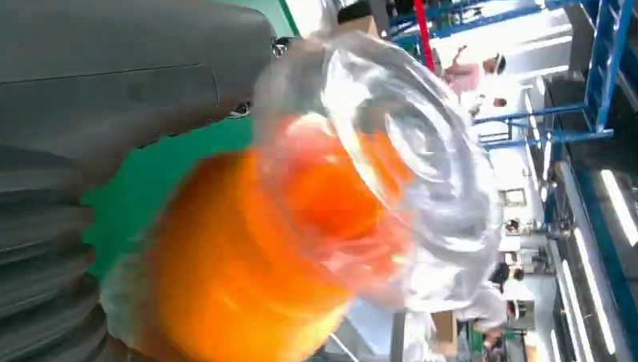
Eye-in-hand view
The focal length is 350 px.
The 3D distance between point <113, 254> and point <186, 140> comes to 0.15 m.
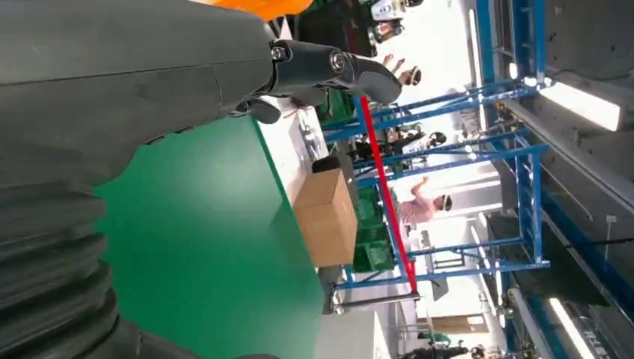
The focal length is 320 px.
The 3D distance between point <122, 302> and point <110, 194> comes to 0.11 m.
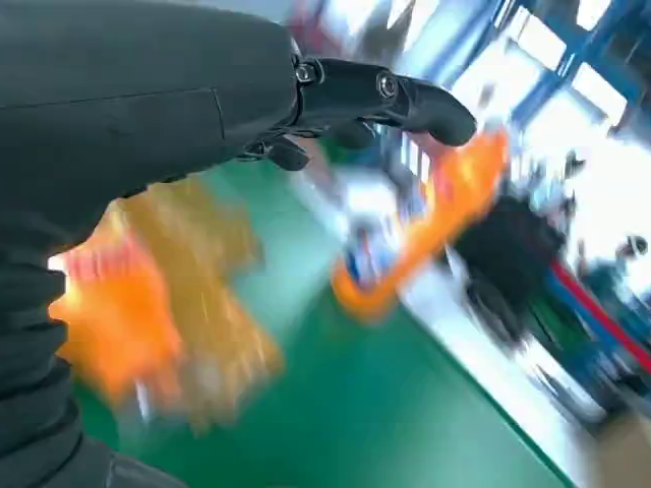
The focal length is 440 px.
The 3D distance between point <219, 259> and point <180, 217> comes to 0.06 m.
